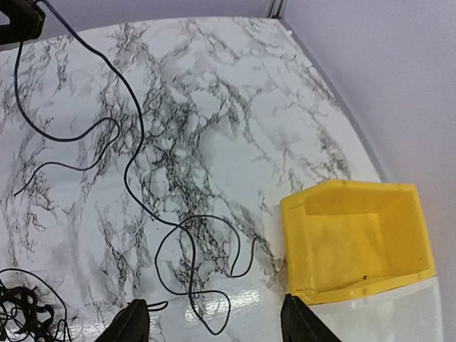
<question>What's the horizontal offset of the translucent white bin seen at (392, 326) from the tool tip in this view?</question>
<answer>237 millimetres right</answer>
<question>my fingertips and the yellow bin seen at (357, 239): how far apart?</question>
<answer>roughly 288 millimetres</answer>
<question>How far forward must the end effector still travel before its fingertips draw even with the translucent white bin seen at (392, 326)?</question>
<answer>roughly 80 millimetres</answer>
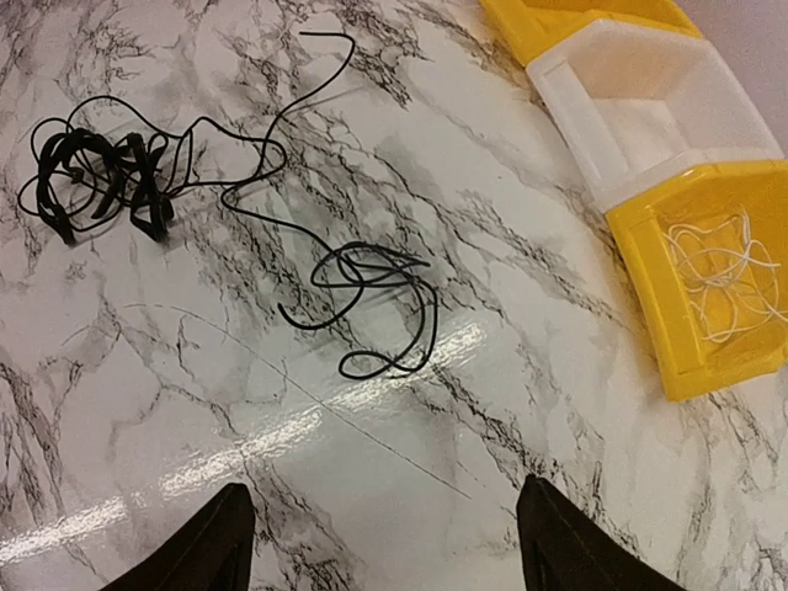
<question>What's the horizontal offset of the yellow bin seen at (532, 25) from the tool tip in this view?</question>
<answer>108 millimetres right</answer>
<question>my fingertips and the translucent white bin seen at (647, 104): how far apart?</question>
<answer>roughly 384 millimetres</answer>
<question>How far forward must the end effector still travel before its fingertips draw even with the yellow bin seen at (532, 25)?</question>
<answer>roughly 251 millimetres</answer>
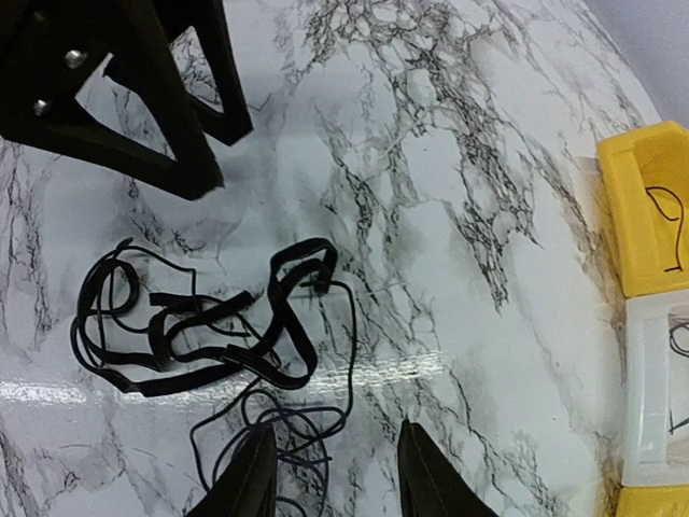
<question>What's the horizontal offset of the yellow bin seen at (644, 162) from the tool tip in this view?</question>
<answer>244 millimetres right</answer>
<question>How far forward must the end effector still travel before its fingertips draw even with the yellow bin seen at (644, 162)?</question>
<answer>roughly 164 millimetres</answer>
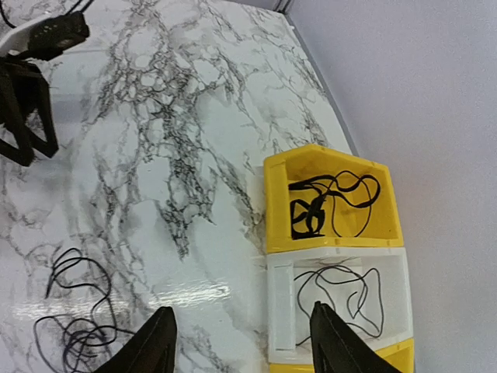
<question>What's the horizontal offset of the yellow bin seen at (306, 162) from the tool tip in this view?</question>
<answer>81 millimetres right</answer>
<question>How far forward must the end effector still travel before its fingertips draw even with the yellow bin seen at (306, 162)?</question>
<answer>roughly 246 millimetres</answer>
